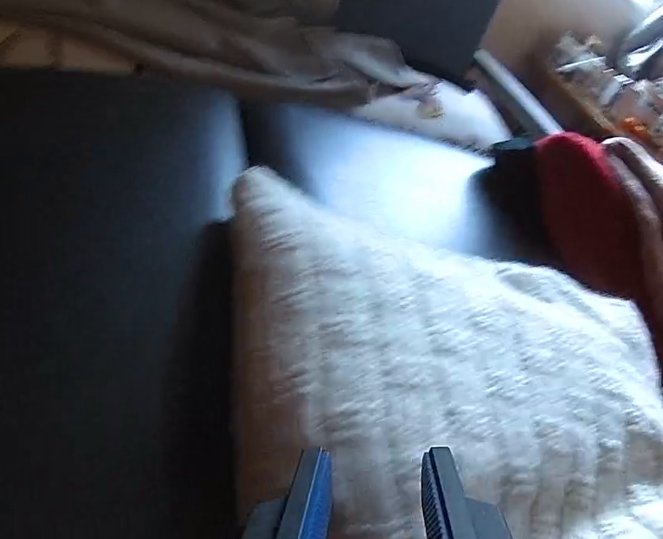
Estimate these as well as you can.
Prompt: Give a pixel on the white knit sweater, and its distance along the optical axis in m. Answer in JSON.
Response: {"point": [467, 379], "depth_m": 0.166}

